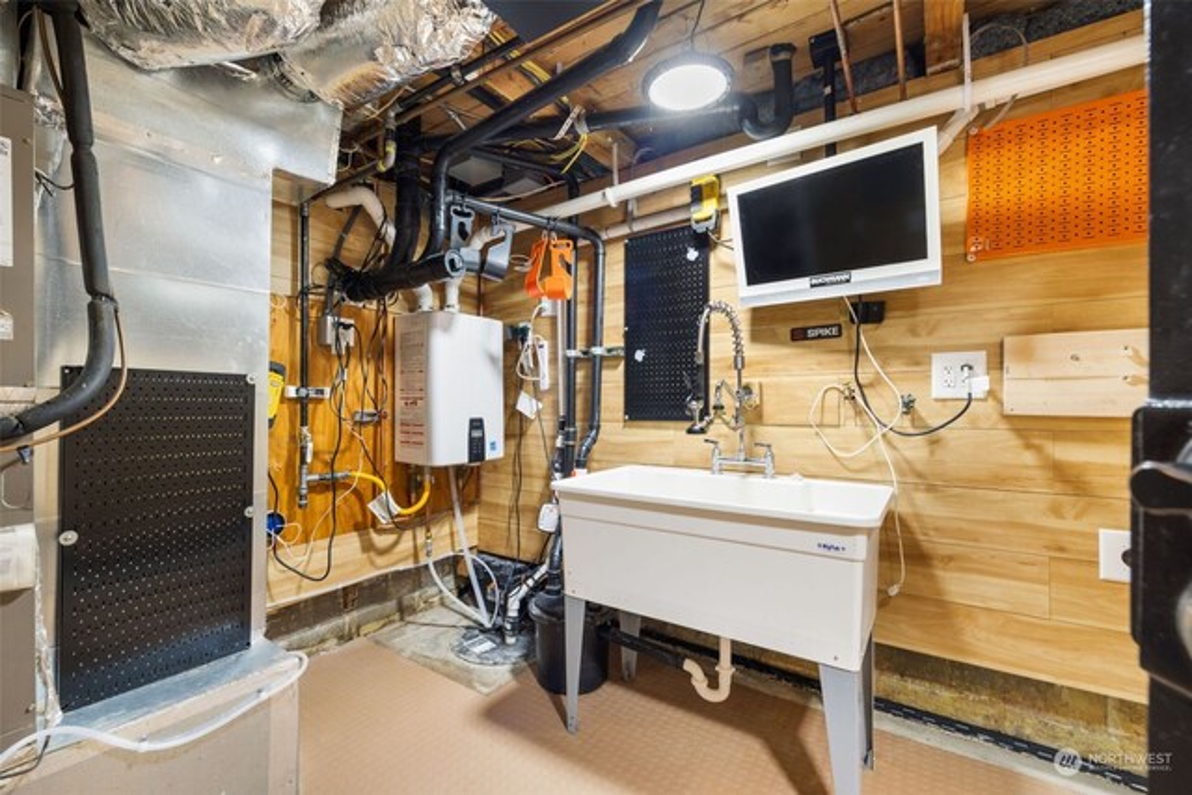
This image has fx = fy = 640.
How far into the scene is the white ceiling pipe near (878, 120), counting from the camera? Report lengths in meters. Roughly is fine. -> Approximately 2.02 meters.
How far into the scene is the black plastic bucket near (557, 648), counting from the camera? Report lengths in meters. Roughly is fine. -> Approximately 2.32 meters.
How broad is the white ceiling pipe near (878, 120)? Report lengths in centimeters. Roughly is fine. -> Approximately 7 centimeters.
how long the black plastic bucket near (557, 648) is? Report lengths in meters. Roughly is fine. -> Approximately 0.40 meters.
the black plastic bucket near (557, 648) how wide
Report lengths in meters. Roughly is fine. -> Approximately 0.27 meters.
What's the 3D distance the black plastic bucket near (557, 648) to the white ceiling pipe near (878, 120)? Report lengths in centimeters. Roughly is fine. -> Approximately 209 centimeters.
